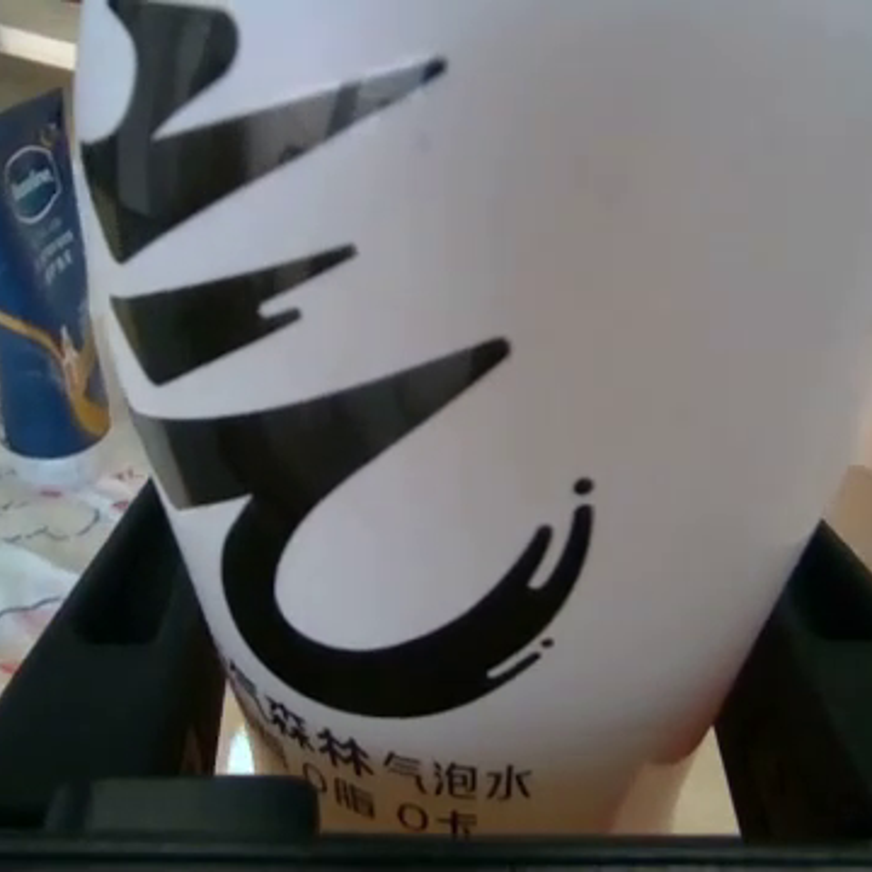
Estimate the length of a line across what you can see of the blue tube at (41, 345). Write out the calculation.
Physical span ≈ 18.8 cm
Edges: (6, 111), (63, 485)
Span in the image = √((63 − 6)² + (485 − 111)²) = 378 px
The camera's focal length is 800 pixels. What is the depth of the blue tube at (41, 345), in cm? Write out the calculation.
Depth = focal length × physical span / span in the image = 800 × 18.8 / 378 = 39.8 cm
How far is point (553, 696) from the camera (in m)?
0.072
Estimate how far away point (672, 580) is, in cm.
6.7
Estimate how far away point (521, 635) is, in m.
0.068
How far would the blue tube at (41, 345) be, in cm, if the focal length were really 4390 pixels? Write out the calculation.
Depth = focal length × physical span / span in the image = 4390 × 18.8 / 378 = 218.3 cm
